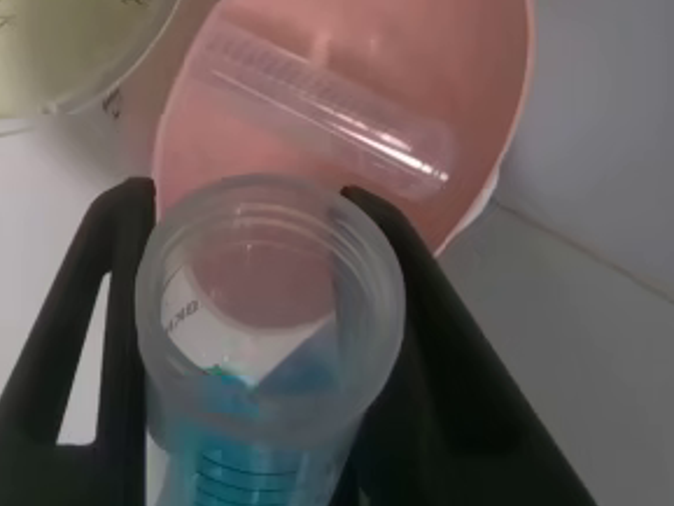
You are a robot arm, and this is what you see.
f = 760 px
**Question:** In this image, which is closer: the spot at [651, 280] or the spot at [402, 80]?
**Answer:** The spot at [402, 80].

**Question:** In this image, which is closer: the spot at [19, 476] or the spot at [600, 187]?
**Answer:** The spot at [19, 476].

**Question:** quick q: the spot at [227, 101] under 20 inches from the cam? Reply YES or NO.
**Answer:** YES.

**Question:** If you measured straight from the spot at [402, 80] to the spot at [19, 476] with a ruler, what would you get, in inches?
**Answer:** 9.9 inches.

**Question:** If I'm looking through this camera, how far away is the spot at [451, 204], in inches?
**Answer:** 12.0 inches.

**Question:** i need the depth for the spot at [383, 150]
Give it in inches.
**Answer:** 12.1 inches.

